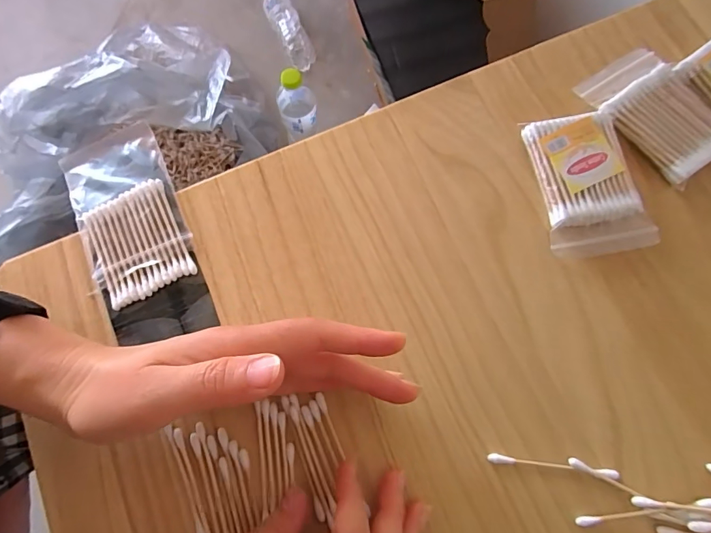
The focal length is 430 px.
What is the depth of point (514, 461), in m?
0.240
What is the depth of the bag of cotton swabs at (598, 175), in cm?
27.9
